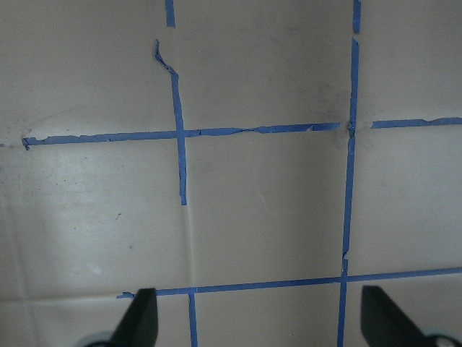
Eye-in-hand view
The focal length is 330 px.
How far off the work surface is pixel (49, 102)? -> Approximately 0.0cm
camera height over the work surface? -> Approximately 45.3cm
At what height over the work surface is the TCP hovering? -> Approximately 31.3cm
